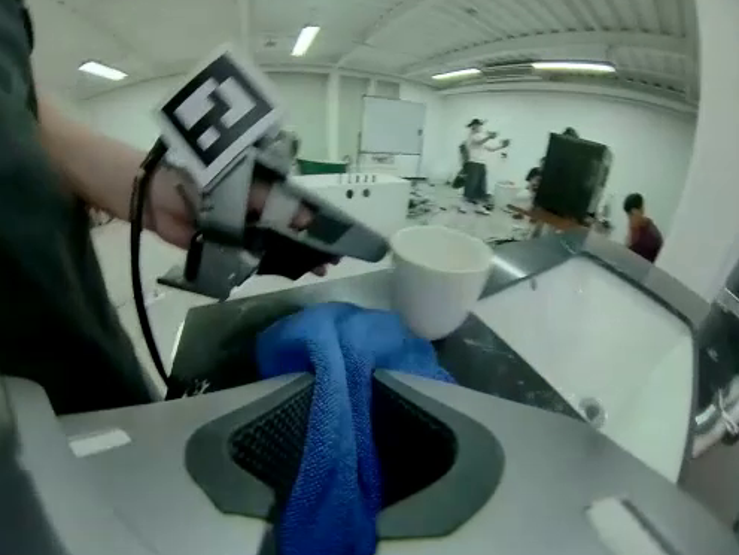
The physical width of the mug comes out to 6.9 centimeters.
The camera is separated from the mug by 19.0 centimeters.
